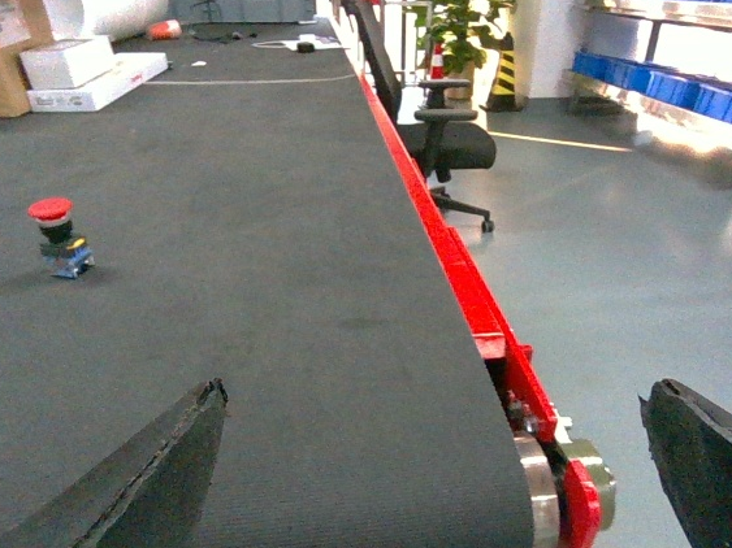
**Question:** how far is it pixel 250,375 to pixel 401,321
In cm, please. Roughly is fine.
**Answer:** 15 cm

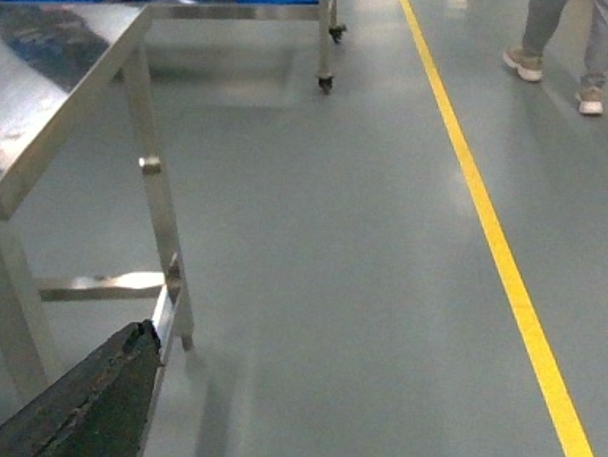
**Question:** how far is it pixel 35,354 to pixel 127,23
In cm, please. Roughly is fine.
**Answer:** 56 cm

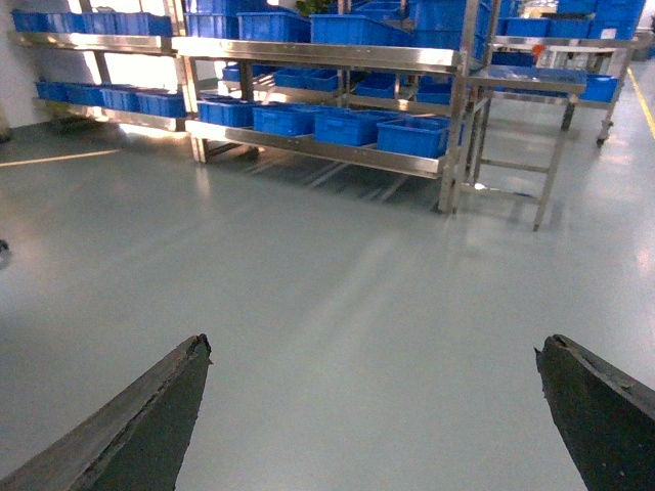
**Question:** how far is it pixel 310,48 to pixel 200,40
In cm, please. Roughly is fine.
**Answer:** 83 cm

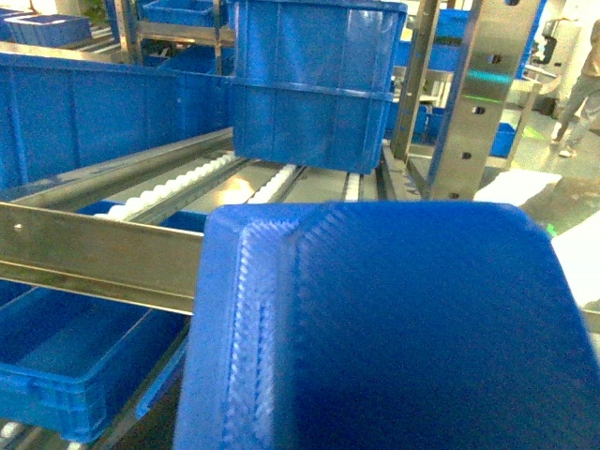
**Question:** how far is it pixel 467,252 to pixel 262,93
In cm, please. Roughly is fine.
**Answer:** 81 cm

